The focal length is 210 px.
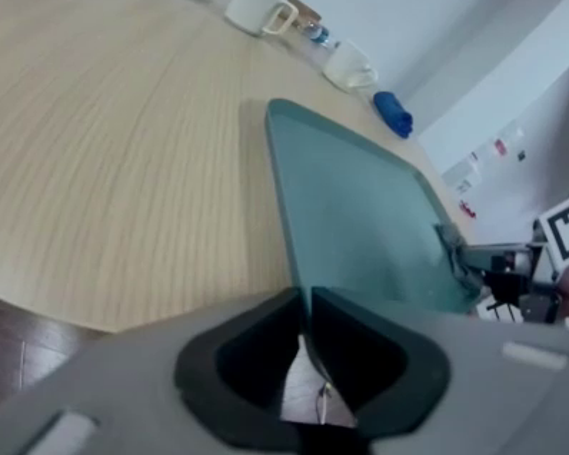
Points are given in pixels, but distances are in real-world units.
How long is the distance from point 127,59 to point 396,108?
22.00 inches

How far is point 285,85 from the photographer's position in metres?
0.249

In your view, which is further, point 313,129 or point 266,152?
point 313,129

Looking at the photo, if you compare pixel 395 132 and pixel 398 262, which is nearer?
pixel 398 262

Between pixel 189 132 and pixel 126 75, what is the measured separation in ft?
0.240

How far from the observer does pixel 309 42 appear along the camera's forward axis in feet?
1.685

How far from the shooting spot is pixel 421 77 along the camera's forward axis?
85.5 cm

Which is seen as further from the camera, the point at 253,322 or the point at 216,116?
the point at 216,116

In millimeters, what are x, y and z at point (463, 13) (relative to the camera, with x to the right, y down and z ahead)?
(869, -965, 508)

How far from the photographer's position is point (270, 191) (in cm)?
14.9

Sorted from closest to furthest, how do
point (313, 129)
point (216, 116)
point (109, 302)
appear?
point (109, 302) < point (216, 116) < point (313, 129)

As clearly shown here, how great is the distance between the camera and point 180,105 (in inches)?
5.28

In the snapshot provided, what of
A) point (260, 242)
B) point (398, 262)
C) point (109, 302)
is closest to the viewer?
point (109, 302)

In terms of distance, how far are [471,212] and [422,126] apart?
1705 mm

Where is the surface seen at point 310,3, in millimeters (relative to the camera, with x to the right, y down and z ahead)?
(99, -859, 556)

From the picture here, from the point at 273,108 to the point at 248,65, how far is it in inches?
3.73

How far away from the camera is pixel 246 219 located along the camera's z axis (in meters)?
0.128

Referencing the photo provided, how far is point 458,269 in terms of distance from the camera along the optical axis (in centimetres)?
24.9

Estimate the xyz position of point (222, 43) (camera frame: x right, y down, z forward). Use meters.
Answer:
(-0.085, -0.235, 0.212)

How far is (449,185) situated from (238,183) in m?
1.725

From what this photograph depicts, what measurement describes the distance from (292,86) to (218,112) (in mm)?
162

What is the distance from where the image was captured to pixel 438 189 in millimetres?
449

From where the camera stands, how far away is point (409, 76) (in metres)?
0.851
